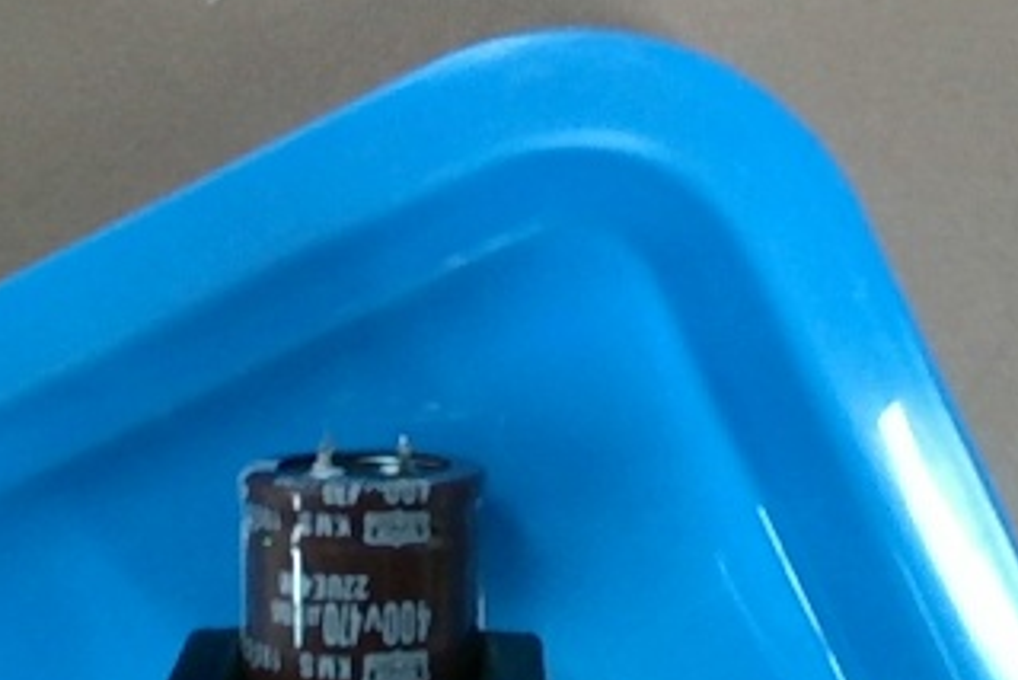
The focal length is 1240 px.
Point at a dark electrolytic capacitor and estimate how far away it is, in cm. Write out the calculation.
Position in the image: (359, 563)
Edge pixels: (244, 662), (477, 662)
Apparent size = 477 - 244 = 233 px
Physical size ≈ 2.8 cm
Distance from the camera = focal length × physical size / apparent size = 1240 × 2.8 / 233 = 14.9 cm
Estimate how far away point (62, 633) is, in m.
0.182
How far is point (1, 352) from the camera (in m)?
0.147
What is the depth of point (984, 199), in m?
0.167
